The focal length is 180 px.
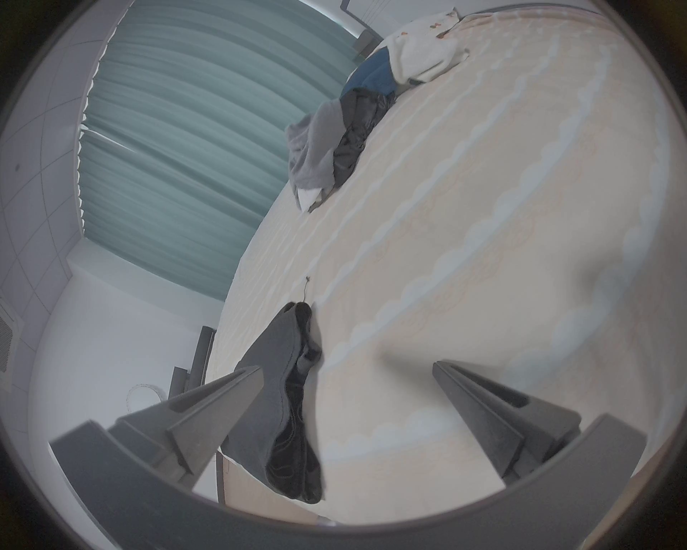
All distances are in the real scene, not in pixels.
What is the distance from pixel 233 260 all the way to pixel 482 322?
2.376 m

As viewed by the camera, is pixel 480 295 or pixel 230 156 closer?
pixel 480 295

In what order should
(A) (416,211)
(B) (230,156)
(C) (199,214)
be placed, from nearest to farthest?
(A) (416,211), (B) (230,156), (C) (199,214)

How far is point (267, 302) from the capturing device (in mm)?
383

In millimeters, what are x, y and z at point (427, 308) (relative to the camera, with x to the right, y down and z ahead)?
(54, 21, 112)

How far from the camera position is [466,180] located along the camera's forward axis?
119mm

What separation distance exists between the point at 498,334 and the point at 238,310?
0.766m

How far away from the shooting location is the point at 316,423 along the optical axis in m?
0.141

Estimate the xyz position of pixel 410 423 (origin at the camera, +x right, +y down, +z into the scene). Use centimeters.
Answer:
(3.9, 8.5, 8.6)

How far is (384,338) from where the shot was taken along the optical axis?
128 millimetres

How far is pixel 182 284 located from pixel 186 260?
525 mm

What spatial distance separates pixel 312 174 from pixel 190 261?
2.438 m

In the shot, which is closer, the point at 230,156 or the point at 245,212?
the point at 230,156

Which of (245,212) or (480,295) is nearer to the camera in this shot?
(480,295)

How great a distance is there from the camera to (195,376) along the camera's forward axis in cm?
171.0

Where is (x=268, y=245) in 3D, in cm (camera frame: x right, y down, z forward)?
(-27.3, -11.2, 65.5)

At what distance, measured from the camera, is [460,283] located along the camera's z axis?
0.100 meters

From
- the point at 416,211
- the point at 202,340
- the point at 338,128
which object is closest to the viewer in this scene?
the point at 416,211

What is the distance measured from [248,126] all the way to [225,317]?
54.80 inches

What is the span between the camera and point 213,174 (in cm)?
129.7

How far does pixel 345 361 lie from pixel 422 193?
0.162 metres

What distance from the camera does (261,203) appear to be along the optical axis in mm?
1591

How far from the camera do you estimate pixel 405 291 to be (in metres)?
0.131
